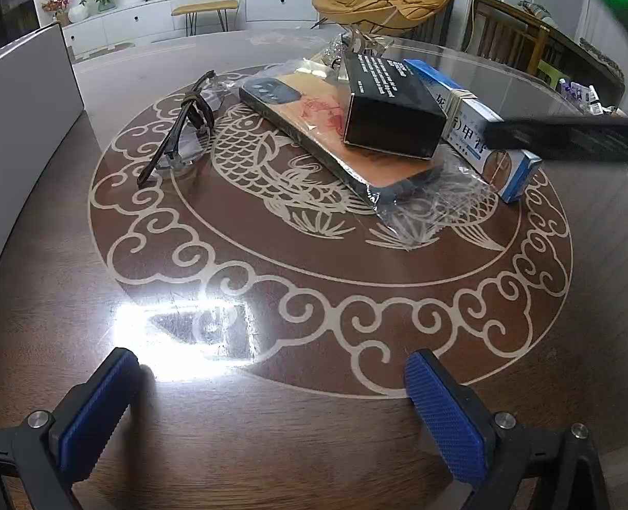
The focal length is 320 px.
Q1. Range to the black printed box at 391,111 (m)? Digits only.
A1. 0.156

Q2. How far is the orange plastic-wrapped phone case at 329,137 from me, looking through this camera (m)? Digits only.
A2. 0.174

Q3. What is the Euclidean distance between the black printed box at 391,111 and the orange plastic-wrapped phone case at 329,137 (m)? Digits only.
A3. 0.039

Q4. Which is nearer to the camera, would you say: pixel 112,33 or pixel 355,163?
A4. pixel 355,163

Q5. Along the viewing direction, how far away is pixel 61,212 (m)? Digits only.
A5. 0.138

Q6. What's the distance from my viewpoint to pixel 16,268 (m)? Digits only.
A6. 0.112

